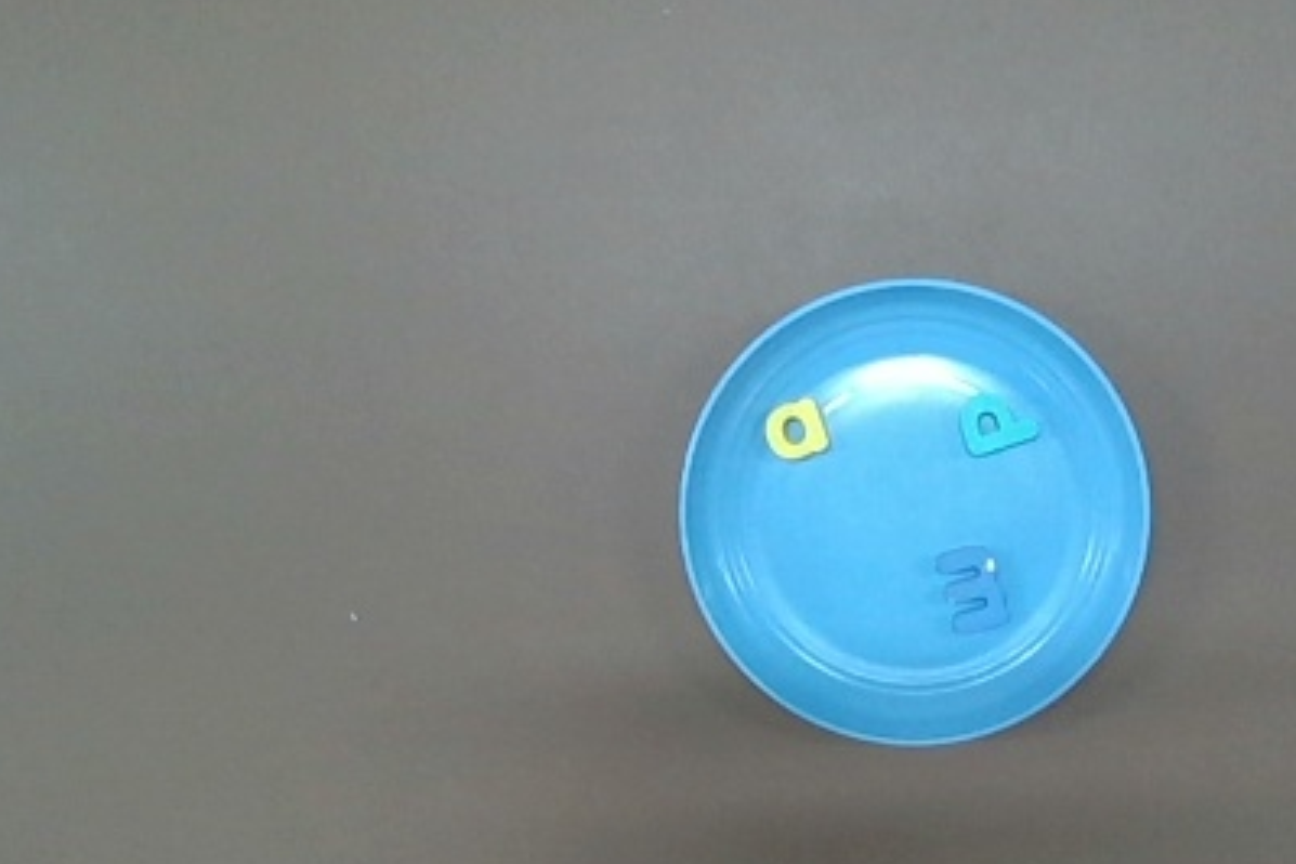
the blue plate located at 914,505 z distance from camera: 54.7 cm
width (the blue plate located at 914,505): 19.6 cm
